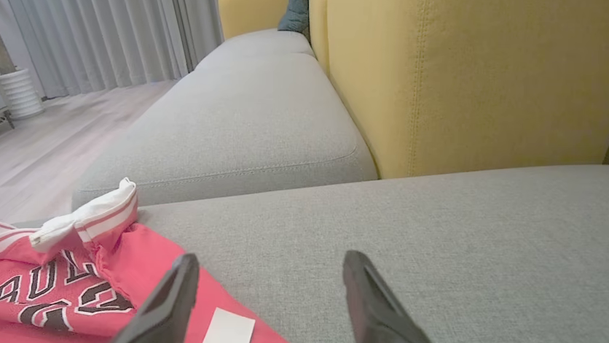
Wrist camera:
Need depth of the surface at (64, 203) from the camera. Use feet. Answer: approx. 4.3ft
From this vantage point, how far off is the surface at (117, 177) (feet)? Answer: approx. 2.0ft
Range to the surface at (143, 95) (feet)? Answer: approx. 10.3ft
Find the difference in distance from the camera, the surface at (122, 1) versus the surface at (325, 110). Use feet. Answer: approx. 8.5ft
